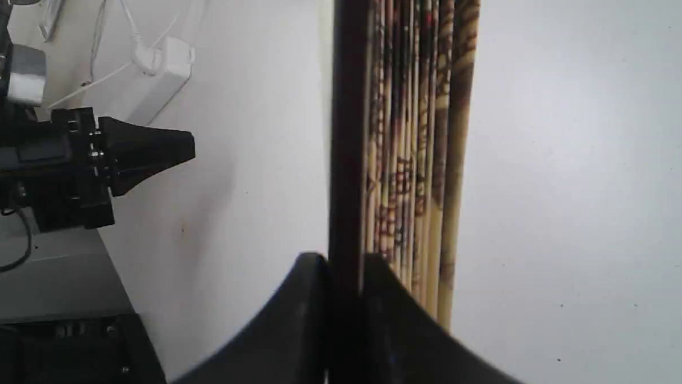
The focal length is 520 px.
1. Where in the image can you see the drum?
drum not visible
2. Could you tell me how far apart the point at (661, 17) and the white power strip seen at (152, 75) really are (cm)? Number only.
54.5
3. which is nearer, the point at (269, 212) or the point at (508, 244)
point at (508, 244)
